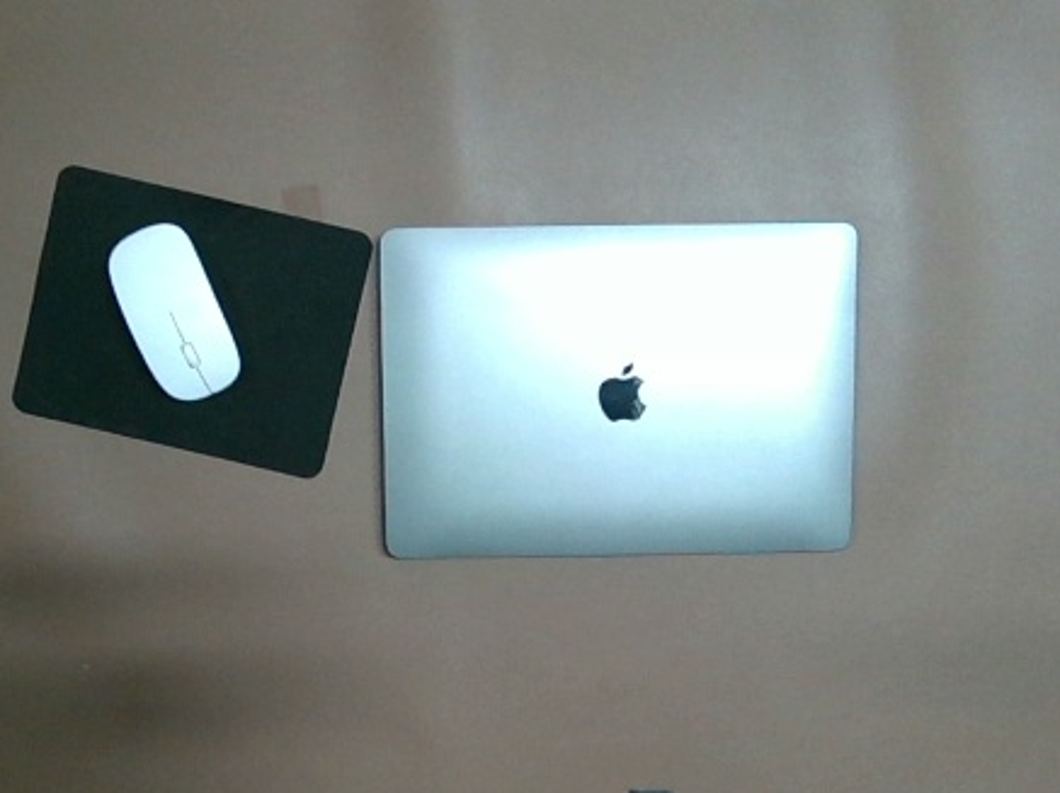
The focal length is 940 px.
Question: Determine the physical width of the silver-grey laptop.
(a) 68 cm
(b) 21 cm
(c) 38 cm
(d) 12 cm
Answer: b

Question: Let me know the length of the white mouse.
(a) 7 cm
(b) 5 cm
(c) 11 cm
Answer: c

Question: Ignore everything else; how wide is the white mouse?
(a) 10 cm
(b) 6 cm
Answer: b

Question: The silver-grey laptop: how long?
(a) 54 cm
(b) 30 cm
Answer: b

